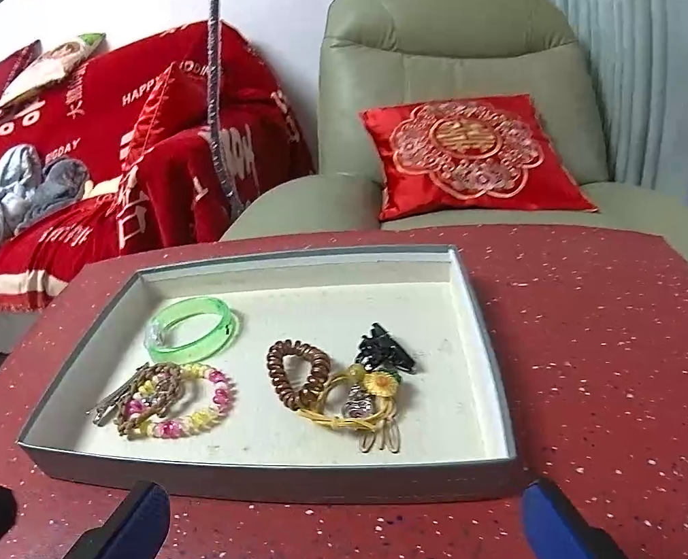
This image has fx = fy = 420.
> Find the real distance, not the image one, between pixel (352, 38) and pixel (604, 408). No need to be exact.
43 inches
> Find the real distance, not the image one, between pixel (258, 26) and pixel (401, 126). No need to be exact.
36 inches
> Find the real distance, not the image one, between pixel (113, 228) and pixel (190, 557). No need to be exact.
35 inches
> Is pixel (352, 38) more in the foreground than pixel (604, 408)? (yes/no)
No
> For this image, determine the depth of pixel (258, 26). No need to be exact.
54 inches
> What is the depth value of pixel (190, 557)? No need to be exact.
6 inches
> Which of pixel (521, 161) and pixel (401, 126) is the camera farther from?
Pixel (401, 126)
